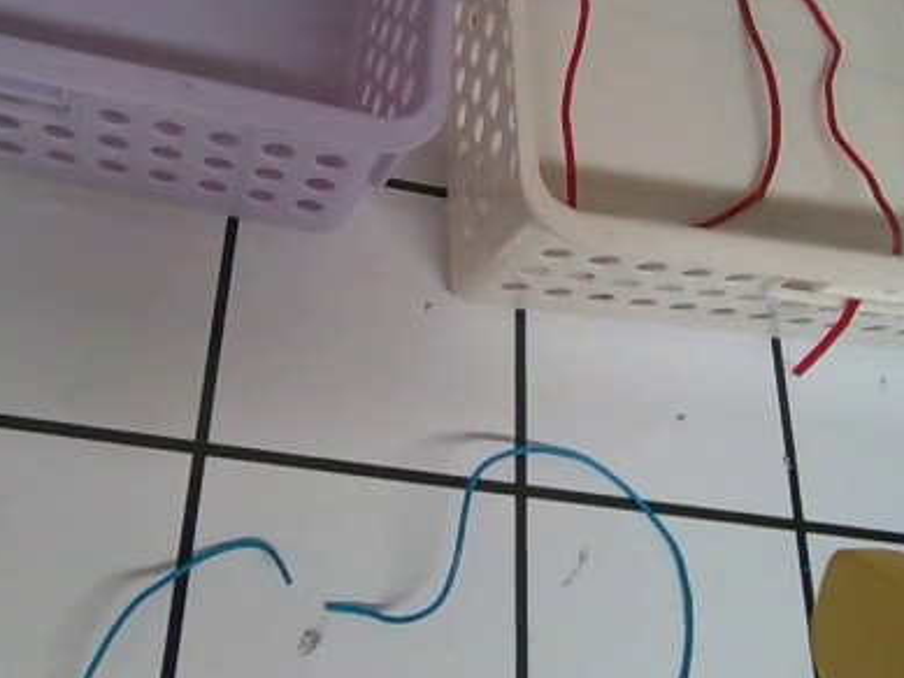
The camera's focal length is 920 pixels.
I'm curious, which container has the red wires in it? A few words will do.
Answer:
The white basket
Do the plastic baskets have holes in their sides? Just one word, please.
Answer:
Yes
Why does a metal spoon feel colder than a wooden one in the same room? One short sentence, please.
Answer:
Metal conducts heat away from your hand faster than wood does.
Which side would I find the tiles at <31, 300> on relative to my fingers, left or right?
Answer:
left
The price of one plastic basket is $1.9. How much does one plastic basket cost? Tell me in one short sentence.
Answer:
One plastic basket costs $1.9.
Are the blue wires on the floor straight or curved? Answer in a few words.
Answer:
They are curved
